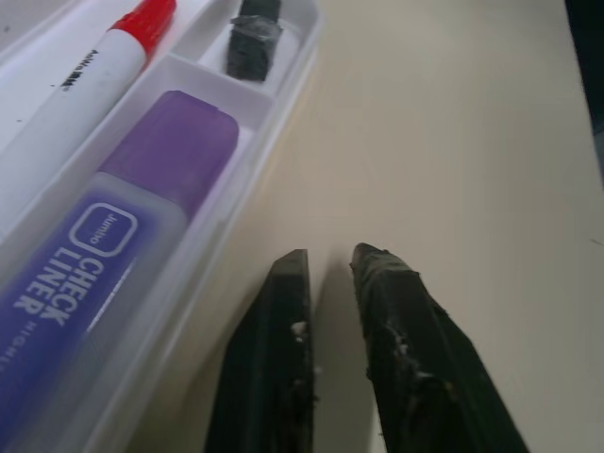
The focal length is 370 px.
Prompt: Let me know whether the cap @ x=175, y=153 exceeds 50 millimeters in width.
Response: Nope.

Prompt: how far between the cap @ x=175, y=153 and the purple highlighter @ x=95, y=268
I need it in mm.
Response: 37 millimeters.

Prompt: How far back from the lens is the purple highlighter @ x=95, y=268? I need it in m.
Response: 0.08 meters.

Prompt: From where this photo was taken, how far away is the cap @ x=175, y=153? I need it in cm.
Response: 10 centimeters.

